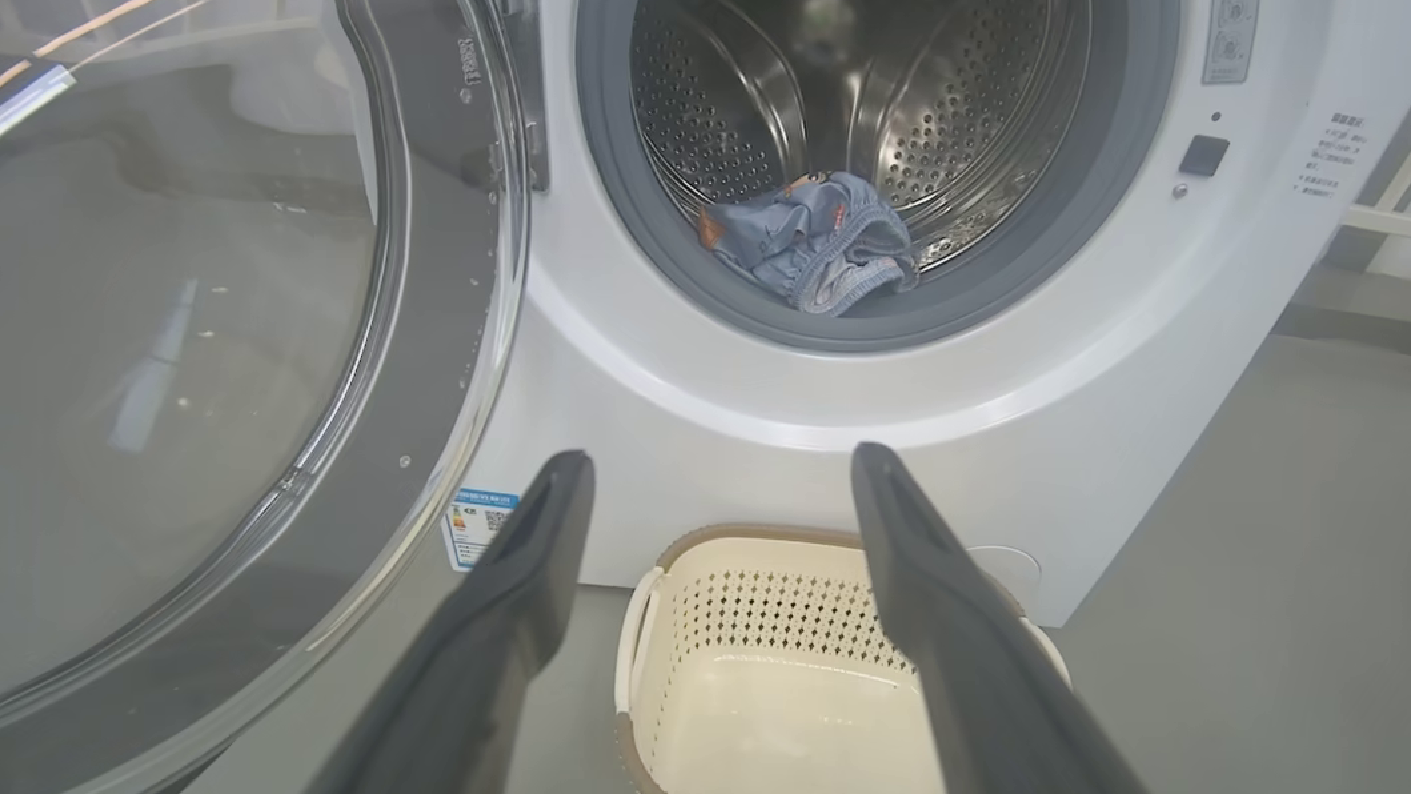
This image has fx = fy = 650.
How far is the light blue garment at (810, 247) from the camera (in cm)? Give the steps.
Real size ≈ 9.0 cm
Edge pixels: (793, 186), (829, 313)
Size in pixels = √((829 − 793)² + (313 − 186)²) = 132 px
Distance = focal length × real size / size in pixels = 650 × 9.0 / 132 = 44.3 cm
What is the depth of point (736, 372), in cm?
46.8
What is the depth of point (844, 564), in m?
0.527
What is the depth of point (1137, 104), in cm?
35.1
